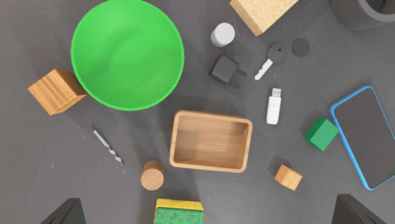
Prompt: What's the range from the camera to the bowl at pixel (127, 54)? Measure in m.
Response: 0.309

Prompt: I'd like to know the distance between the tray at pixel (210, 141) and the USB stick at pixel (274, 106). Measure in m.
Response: 0.101

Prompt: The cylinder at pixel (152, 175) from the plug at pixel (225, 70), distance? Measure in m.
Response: 0.159

